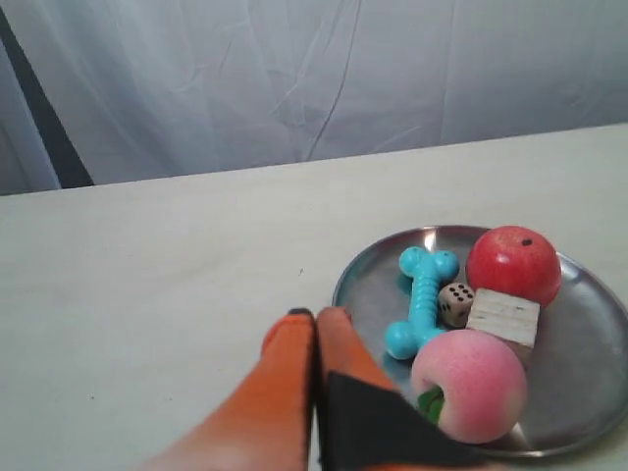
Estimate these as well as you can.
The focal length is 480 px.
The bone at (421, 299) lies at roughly 18 in from the camera.
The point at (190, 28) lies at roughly 29 in from the camera.
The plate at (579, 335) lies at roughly 17 in from the camera.
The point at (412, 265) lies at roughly 20 in from the camera.
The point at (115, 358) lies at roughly 17 in from the camera.
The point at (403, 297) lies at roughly 19 in from the camera.
